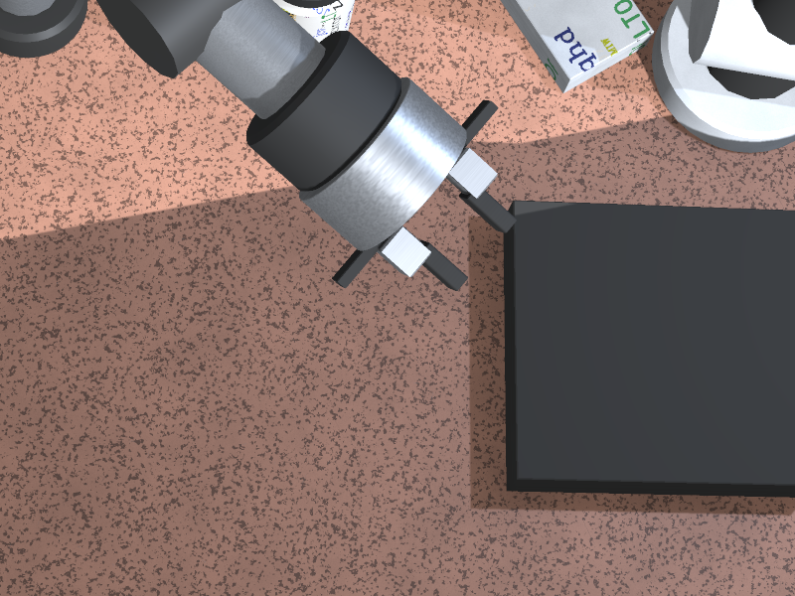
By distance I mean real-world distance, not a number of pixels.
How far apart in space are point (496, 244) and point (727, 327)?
16.1 centimetres

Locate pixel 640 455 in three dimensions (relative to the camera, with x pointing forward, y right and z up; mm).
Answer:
(1356, 152, -98)

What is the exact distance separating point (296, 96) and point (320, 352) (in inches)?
15.58

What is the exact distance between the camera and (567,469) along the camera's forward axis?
1.35m

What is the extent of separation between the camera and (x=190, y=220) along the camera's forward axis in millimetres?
1410

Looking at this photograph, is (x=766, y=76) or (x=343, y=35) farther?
(x=766, y=76)

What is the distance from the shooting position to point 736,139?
56.67 inches

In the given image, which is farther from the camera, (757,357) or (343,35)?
(757,357)

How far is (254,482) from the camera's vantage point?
136.8 cm

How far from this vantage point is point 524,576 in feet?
4.50

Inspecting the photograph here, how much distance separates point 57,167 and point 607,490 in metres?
0.41

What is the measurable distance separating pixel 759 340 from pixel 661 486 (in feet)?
0.37

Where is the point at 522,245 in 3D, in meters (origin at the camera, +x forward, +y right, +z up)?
(1.384, 0.080, 0.033)

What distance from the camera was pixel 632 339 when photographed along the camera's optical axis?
4.514ft

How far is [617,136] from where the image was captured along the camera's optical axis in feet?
4.78

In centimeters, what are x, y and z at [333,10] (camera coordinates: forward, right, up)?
(133.9, -4.0, 17.8)

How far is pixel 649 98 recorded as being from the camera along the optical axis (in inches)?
57.78

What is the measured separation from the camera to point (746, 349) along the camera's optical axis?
138.2 centimetres

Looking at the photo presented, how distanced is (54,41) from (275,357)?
25.2 cm

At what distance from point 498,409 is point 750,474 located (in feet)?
0.54
